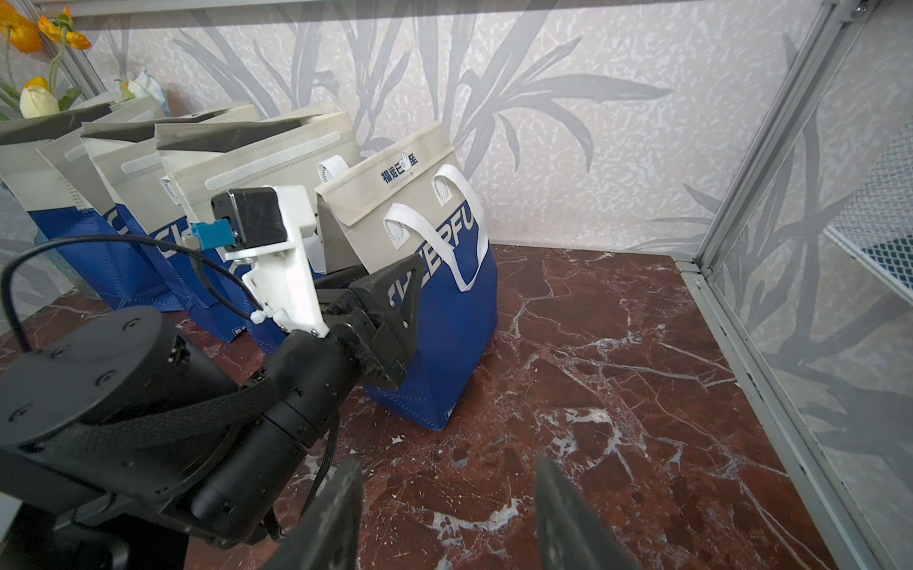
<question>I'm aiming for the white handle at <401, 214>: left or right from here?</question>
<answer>Looks like left.</answer>
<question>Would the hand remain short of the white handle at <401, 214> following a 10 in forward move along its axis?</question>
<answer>no</answer>
